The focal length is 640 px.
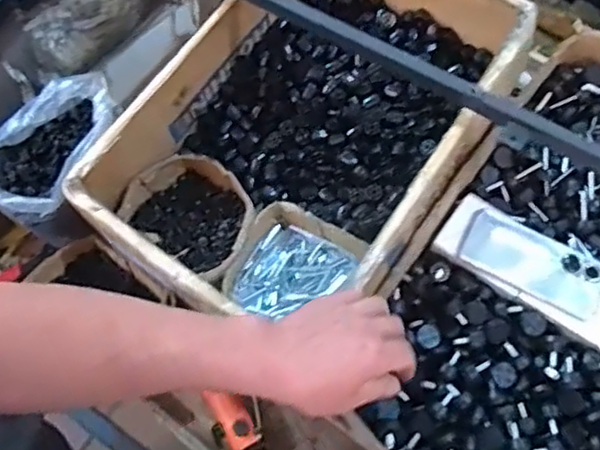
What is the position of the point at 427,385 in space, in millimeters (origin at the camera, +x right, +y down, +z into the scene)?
(146, 180, 749)

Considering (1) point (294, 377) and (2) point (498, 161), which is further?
(2) point (498, 161)

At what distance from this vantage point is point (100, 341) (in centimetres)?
46.7

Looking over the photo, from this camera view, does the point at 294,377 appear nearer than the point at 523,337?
Yes

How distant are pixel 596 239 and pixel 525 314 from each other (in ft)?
0.472

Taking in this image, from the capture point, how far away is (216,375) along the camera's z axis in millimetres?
499

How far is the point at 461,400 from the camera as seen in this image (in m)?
0.727

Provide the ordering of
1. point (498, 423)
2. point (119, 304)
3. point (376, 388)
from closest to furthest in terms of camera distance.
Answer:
point (119, 304) → point (376, 388) → point (498, 423)

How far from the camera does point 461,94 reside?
69.7 centimetres

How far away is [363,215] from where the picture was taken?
2.645ft

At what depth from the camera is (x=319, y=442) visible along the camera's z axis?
820mm

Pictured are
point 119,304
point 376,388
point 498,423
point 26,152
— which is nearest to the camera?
point 119,304

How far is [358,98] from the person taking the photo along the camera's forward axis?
86.5 cm

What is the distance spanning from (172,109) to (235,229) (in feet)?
0.573

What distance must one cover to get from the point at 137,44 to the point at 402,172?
0.601 metres

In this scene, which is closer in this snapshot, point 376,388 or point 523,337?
point 376,388

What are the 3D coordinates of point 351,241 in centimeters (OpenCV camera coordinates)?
(6.3, 1.9, 78.8)

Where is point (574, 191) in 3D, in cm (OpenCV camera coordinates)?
(35.1, -4.4, 80.9)

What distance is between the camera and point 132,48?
115.1cm

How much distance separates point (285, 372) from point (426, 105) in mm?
473

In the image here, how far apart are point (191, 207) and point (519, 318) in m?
0.435

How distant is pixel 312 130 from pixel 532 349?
15.22 inches

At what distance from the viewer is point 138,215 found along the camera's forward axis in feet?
2.730
